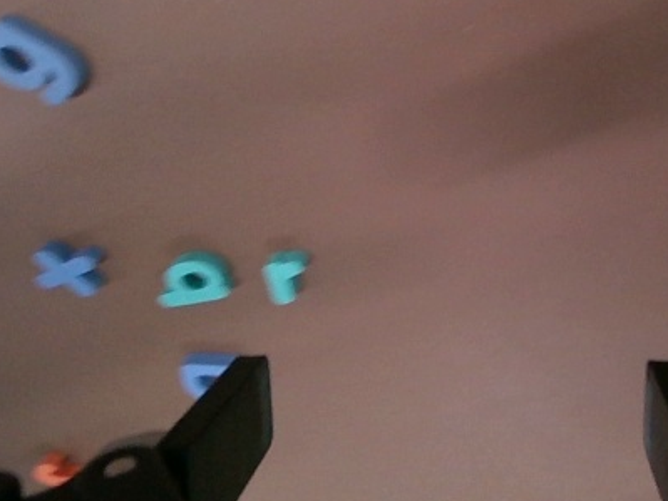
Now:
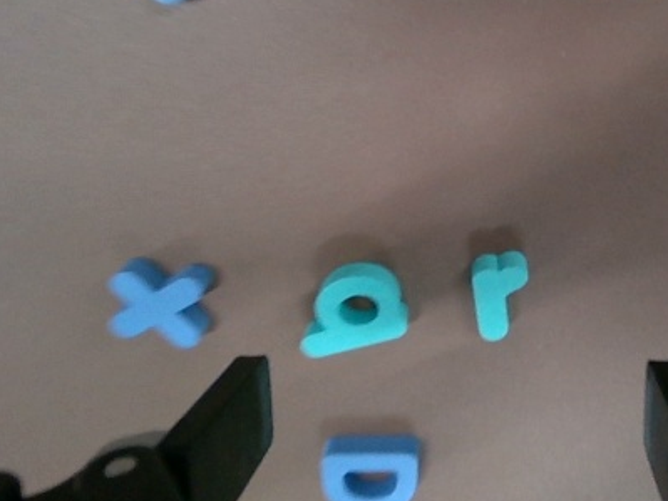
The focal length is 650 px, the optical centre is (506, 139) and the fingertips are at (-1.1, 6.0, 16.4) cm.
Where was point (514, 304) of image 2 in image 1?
[299, 282]
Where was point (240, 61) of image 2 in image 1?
[107, 132]
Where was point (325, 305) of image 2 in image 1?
[174, 276]
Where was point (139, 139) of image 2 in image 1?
[47, 174]
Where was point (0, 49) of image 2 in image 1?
out of view
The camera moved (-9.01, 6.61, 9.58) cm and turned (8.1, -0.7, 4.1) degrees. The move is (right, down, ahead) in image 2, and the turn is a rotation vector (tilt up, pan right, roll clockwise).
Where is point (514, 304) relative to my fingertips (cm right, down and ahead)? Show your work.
Match in image 1: (299, 282)
Lens distortion: small
With the camera's turn undone = (299, 282) rotated by (-8.1, 0.7, -4.1) degrees = (313, 396)
Parallax in x = 313 - 514 = -201 px
Pixels from centre = 313 - 506 = -193 px
Depth = (focal length * move right - pixels from centre * move ahead) / parallax = (650 * (-9.01) - (-193) * 9.58) / (-201) = (-5856.5 - (-1848.94)) / (-201) = -4007.56 / (-201) = 19.9 cm
Right of the camera = (x - centre x) * depth / focal length = (514 - 506) * 19.9 / 650 = 0.2 cm
Down from the camera = (y - centre y) * depth / focal length = (304 - 139) * 19.9 / 650 = 5.1 cm
Offset = (right, down, depth) - fingertips = (0.2, 5.1, 19.9) - (-1.1, 6.0, 16.4) = (1.3, -0.9, 3.5) cm
Between the fingers? no
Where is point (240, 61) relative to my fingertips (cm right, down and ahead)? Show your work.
Match in image 1: (107, 132)
Lens distortion: small
With the camera's turn undone = (107, 132) rotated by (-8.1, 0.7, -4.1) degrees = (117, 253)
Parallax in y = 253 - 61 = 192 px
Pixels from centre = 253 - 139 = 114 px
Depth = (focal length * move down - pixels from centre * move ahead) / parallax = (650 * 6.61 - 114 * 9.58) / 192 = (4296.5 - 1092.12) / 192 = 3204.38 / 192 = 16.7 cm
Right of the camera = (x - centre x) * depth / focal length = (240 - 506) * 16.7 / 650 = -6.8 cm
Down from the camera = (y - centre y) * depth / focal length = (61 - 139) * 16.7 / 650 = -2.0 cm
Offset = (right, down, depth) - fingertips = (-6.8, -2.0, 16.7) - (-1.1, 6.0, 16.4) = (-5.7, -8.0, 0.3) cm
Between the fingers? no
